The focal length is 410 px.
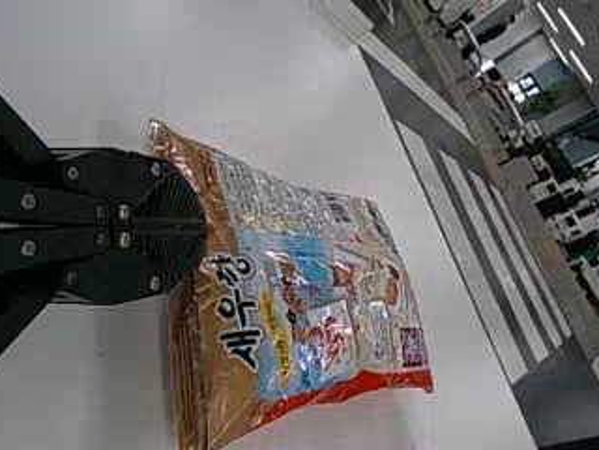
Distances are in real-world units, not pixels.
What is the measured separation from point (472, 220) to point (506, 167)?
2825mm

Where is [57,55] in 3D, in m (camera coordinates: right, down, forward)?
(-0.140, -0.098, 0.245)

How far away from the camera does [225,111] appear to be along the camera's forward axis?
0.339 m

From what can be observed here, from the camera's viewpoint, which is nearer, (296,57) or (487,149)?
(296,57)

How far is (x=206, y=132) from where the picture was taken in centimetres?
30.9

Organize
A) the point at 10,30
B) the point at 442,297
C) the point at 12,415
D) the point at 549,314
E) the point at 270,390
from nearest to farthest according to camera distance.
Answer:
1. the point at 12,415
2. the point at 270,390
3. the point at 10,30
4. the point at 442,297
5. the point at 549,314

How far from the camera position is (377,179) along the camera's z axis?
1.656 feet

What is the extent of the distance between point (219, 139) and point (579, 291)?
775.9cm

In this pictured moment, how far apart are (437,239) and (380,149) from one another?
149 mm

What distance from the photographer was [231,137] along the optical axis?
0.327 metres

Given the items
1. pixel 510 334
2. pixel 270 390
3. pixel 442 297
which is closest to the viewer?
pixel 270 390

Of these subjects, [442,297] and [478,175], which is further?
[478,175]

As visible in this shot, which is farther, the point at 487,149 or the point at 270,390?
the point at 487,149

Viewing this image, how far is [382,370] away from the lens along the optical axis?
0.826 feet

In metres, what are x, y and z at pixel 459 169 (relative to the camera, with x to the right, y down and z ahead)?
(1.834, -0.634, 4.520)

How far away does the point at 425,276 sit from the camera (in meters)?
0.468

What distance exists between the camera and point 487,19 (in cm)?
1052.8

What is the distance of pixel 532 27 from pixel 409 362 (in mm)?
13970

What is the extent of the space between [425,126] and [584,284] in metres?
5.784

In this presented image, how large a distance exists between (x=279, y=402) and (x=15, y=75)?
0.212 meters

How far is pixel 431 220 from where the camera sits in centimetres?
57.8

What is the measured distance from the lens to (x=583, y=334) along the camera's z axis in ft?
17.311

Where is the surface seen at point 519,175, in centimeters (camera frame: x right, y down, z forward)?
(345.1, -78.1, 610.2)
